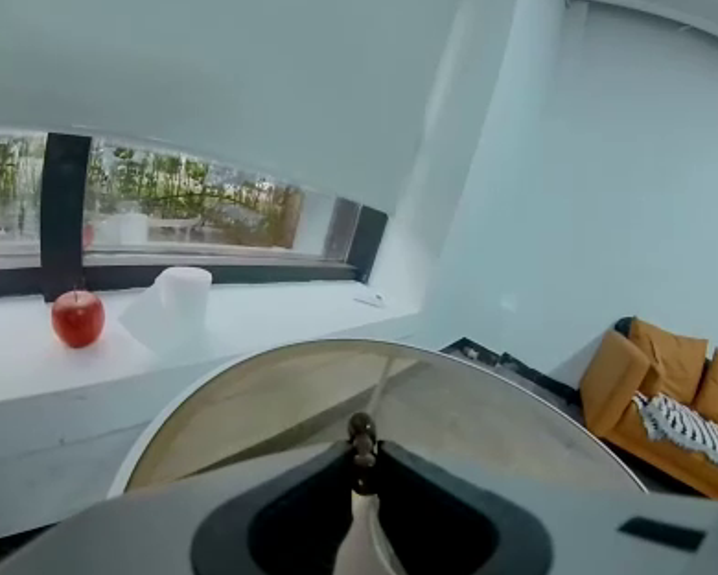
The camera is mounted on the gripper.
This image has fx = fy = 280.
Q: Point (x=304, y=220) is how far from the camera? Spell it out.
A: One thousand thirty-three millimetres
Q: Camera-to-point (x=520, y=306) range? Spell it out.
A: One thousand six hundred thirty-two millimetres
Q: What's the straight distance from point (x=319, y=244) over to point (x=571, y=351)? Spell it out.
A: One thousand six hundred twenty-four millimetres
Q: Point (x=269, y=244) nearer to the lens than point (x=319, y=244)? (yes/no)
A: Yes
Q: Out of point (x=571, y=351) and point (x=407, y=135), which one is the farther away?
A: Point (x=571, y=351)
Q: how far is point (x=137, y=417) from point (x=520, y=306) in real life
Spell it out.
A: One thousand eight hundred eighty-eight millimetres
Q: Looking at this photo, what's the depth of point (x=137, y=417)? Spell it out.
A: Three hundred millimetres
